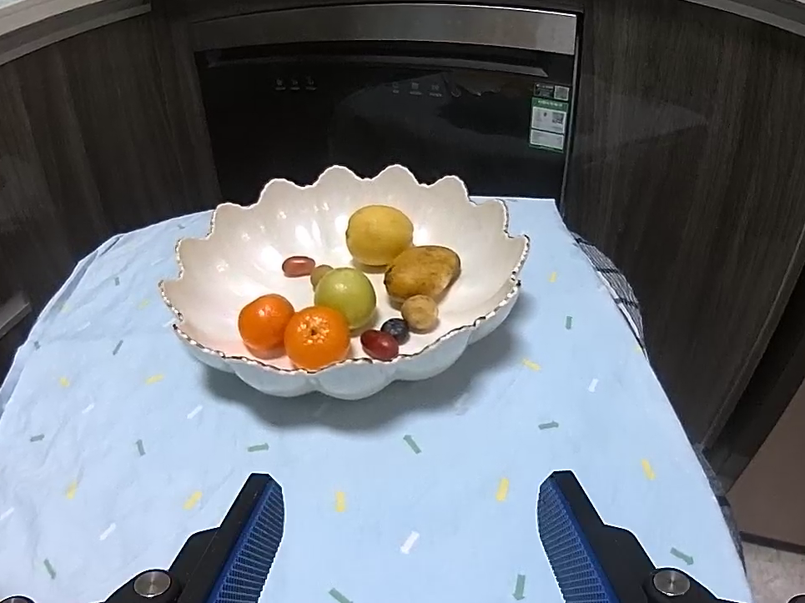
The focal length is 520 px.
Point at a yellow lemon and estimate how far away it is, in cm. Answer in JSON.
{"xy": [379, 235], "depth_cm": 42.8}
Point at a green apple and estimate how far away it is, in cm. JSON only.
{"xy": [345, 296], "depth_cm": 37.5}
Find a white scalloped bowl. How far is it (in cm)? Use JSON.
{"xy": [203, 264], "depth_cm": 40.9}
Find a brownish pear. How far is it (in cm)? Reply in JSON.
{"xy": [420, 271], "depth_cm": 39.7}
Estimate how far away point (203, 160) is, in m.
0.81
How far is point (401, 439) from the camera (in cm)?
33.0
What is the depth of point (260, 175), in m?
0.79
